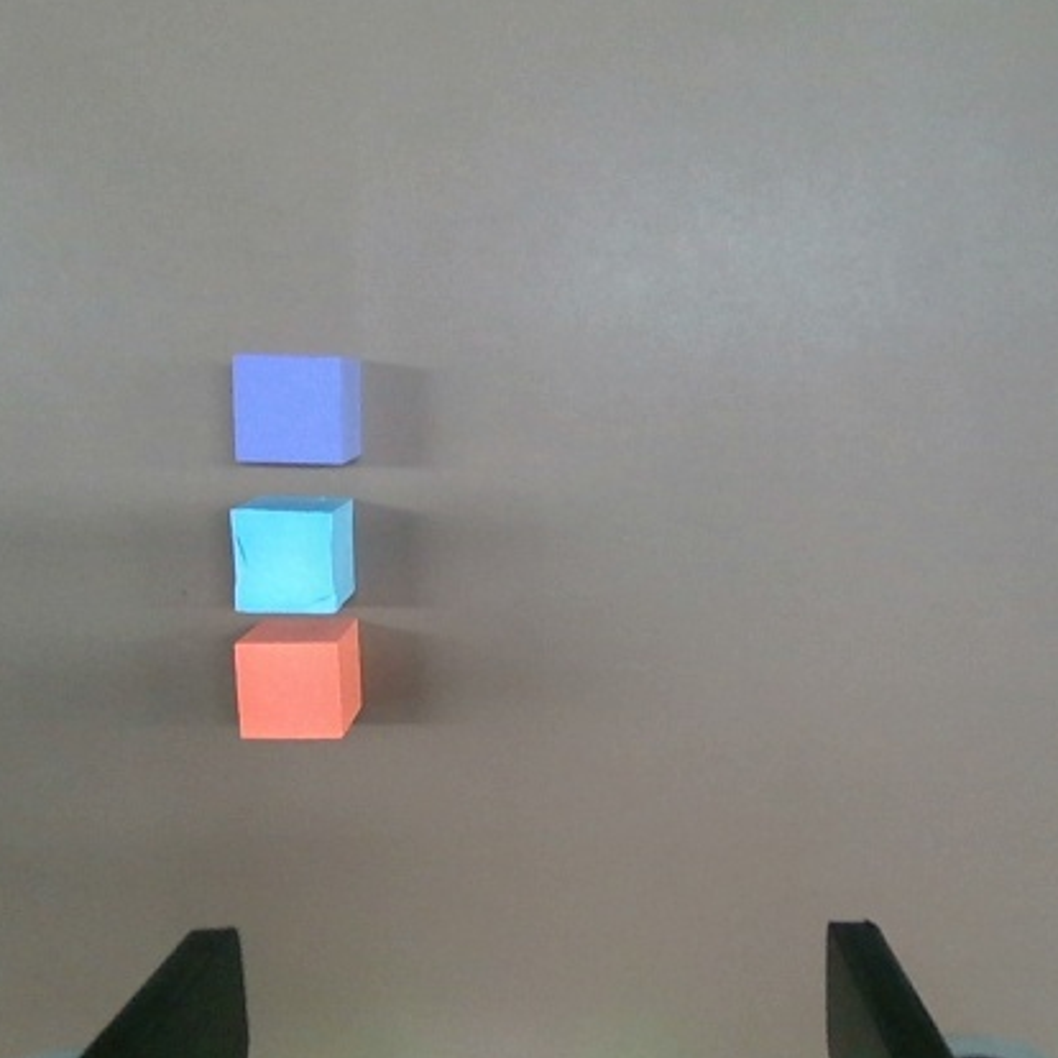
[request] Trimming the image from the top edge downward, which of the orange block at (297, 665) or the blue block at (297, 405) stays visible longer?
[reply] the orange block
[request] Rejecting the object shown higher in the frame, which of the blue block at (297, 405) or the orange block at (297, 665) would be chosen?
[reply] the orange block
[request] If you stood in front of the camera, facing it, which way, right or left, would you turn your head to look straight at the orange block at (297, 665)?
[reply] right
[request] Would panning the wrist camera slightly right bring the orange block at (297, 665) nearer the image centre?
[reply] no
